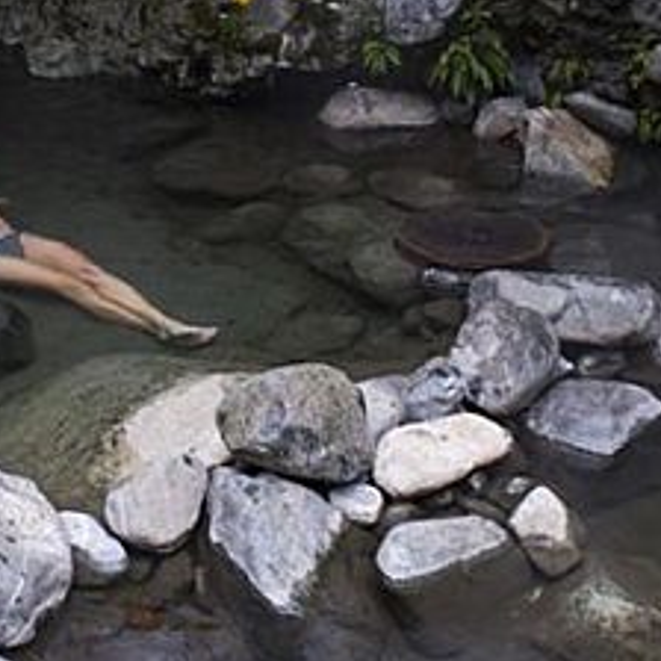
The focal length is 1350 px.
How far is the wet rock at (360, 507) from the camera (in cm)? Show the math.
Opposite edges: (328, 499), (385, 499)
Actual size ≈ 21.7 cm
Size in pixels = 385 - 328 = 57 px
Depth = focal length × actual size / size in pixels = 1350 × 21.7 / 57 = 513.9 cm
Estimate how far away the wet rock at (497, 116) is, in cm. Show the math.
Opposite edges: (474, 119), (525, 119)
Actual size ≈ 30.5 cm
Size in pixels = 525 - 474 = 51 px
Depth = focal length × actual size / size in pixels = 1350 × 30.5 / 51 = 807.4 cm
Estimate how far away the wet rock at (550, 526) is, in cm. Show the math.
Opposite edges: (522, 496), (574, 569)
Actual size ≈ 32.9 cm
Size in pixels = √((574 - 522)² + (569 - 496)²) = 90 px
Depth = focal length × actual size / size in pixels = 1350 × 32.9 / 90 = 493.5 cm
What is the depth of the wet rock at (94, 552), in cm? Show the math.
Opposite edges: (83, 512), (101, 586)
Actual size ≈ 27.8 cm
Size in pixels = √((101 - 83)² + (586 - 512)²) = 76 px
Depth = focal length × actual size / size in pixels = 1350 × 27.8 / 76 = 493.8 cm
